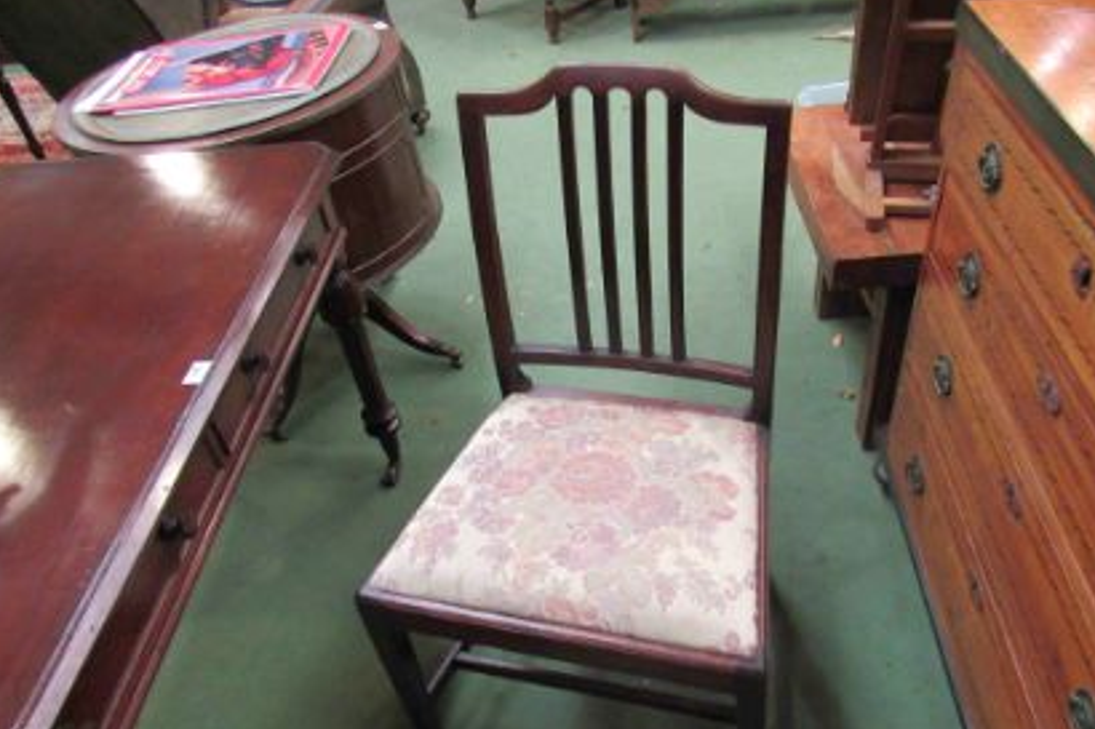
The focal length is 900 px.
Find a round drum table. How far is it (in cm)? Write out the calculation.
Position in the image: (316, 116)
Endpoints: (108, 68), (439, 201)
Size in the image = √((439 − 108)² + (201 − 68)²) = 357 px
True size ≈ 41.5 cm
Depth = focal length × true size ÷ size in the image = 900 × 41.5 ÷ 357 = 104.6 cm
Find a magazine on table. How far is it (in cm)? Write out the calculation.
Position in the image: (220, 70)
Endpoints: (78, 105), (343, 44)
Size in the image = √((343 − 78)² + (105 − 44)²) = 272 px
True size ≈ 31.6 cm
Depth = focal length × true size ÷ size in the image = 900 × 31.6 ÷ 272 = 104.6 cm
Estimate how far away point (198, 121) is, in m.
0.953
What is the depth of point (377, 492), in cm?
111.8
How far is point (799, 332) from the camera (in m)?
1.286
